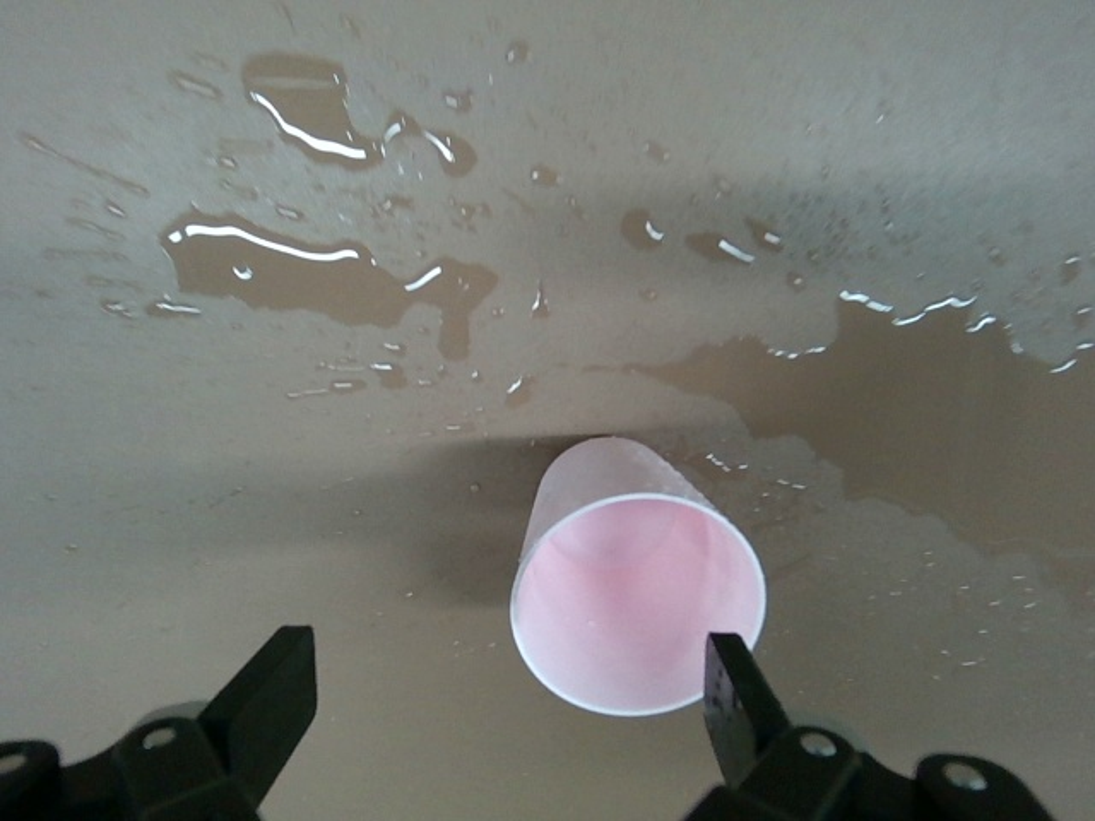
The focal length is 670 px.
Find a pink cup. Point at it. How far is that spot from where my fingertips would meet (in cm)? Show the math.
Where the fingertips would meet: pixel (511, 668), depth ≈ 16.4 cm
Pink cup: pixel (603, 555), depth ≈ 28.2 cm
Ahead = object depth - fingertip depth = 28.2 - 16.4 = 11.8 cm
Right of the fingertips ≈ 3.2 cm
Down from the fingertips ≈ -0.4 cm
Straight-line distance = √(ahead² + right² + down²) = √(11.8² + 3.2² + (-0.4)²) = 12.2 cm
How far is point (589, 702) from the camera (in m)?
0.212
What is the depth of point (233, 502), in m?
0.272
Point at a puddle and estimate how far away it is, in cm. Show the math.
Position in the image: (223, 255)
Edge pixels: (161, 235), (470, 313)
Apparent span = √((470 - 161)² + (313 - 235)²) = 319 px
True span ≈ 11.5 cm
Distance = focal length × true span / apparent span = 670 × 11.5 / 319 = 24.2 cm
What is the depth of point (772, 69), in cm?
23.2
